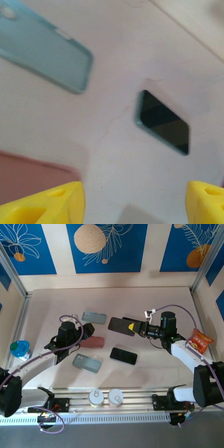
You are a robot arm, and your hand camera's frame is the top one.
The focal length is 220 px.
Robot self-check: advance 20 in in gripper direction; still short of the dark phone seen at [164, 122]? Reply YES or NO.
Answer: NO.
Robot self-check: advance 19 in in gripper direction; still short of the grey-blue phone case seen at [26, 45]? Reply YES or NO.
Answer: NO.
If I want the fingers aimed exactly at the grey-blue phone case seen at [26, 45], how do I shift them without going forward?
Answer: Left: 5.0 in, up: 1.2 in.
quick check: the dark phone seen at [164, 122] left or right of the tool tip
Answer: Right.
